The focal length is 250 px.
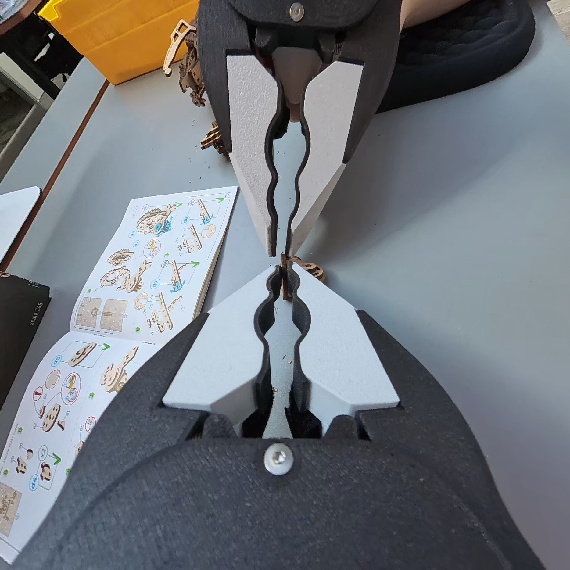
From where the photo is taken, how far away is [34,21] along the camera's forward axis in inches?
59.46

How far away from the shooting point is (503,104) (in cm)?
17.7

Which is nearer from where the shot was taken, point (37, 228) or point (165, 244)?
point (165, 244)

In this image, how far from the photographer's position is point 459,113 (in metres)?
0.186

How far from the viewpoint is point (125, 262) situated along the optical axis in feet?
0.788

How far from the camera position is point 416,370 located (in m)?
0.072

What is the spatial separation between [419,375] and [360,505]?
40mm

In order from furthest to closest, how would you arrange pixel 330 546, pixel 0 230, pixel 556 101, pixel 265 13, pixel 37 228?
pixel 0 230
pixel 37 228
pixel 556 101
pixel 265 13
pixel 330 546

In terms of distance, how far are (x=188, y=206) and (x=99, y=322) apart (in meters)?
0.134

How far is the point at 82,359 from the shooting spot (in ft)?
0.658

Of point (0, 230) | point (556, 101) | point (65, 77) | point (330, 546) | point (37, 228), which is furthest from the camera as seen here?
point (65, 77)

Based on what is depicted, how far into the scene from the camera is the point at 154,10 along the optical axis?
0.335 meters

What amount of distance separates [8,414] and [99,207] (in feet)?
0.740

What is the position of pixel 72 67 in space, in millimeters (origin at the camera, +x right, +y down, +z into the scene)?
(-1742, -1784, 2049)

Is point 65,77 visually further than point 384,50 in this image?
Yes

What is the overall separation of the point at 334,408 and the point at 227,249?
169mm

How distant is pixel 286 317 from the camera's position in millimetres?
168

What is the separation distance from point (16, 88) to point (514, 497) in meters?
5.567

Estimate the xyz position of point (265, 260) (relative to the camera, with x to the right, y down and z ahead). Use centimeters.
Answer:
(-1.5, -1.9, 19.2)

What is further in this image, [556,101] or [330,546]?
[556,101]

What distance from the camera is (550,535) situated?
9.5cm

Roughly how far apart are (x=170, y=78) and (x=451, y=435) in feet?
1.702

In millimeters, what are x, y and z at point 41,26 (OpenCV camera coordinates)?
(-1497, -1585, 1540)
